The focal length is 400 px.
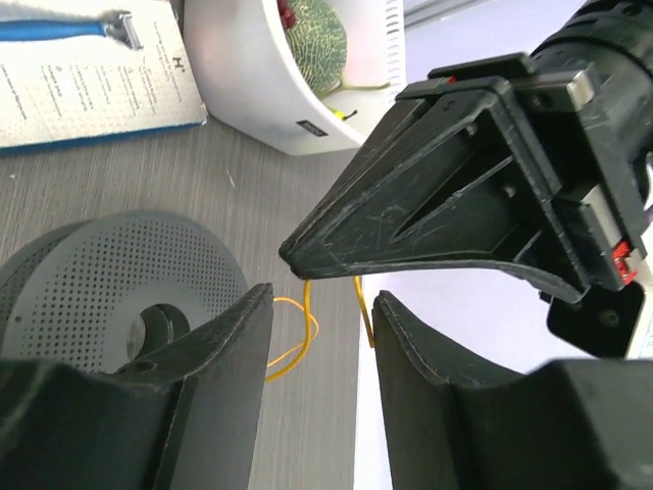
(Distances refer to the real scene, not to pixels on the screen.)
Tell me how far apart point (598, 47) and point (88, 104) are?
32.4cm

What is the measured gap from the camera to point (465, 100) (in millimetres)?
129

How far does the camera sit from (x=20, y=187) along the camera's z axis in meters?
0.289

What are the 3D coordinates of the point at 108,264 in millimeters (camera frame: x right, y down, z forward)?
(-150, 14, 271)

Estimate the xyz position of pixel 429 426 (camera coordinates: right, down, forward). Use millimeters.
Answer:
(17, 31, 68)

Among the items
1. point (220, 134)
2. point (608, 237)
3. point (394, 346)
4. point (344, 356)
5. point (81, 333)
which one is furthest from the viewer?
point (344, 356)

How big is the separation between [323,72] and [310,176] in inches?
7.01

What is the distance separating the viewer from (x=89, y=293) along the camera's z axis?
0.850 feet

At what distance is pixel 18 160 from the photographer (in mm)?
288

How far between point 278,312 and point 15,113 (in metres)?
0.339

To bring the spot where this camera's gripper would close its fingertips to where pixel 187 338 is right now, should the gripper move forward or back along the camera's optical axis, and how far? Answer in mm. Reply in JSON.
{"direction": "back", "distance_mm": 57}

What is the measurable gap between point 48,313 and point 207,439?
22.2 centimetres

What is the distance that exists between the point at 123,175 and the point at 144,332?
14.2 cm

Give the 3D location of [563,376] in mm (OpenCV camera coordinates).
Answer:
(21, 12, 36)

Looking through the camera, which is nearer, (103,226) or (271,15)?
(103,226)

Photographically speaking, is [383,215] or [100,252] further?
[100,252]

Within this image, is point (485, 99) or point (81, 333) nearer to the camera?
point (485, 99)

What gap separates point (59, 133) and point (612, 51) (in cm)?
32.6

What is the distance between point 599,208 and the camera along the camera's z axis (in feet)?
0.448

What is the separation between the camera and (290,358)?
0.529 meters

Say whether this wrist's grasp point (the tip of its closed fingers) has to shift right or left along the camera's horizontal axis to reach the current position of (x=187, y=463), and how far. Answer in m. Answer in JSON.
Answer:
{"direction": "left", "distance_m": 0.022}

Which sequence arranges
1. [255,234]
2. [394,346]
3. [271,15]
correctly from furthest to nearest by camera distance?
1. [255,234]
2. [271,15]
3. [394,346]

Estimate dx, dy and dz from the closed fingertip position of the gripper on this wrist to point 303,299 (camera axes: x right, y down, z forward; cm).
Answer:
(-3.2, 5.9, 41.3)

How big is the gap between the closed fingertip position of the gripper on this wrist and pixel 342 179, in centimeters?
4.3

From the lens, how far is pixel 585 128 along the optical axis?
0.119 meters

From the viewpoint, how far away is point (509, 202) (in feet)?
0.494

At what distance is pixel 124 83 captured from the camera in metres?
0.327
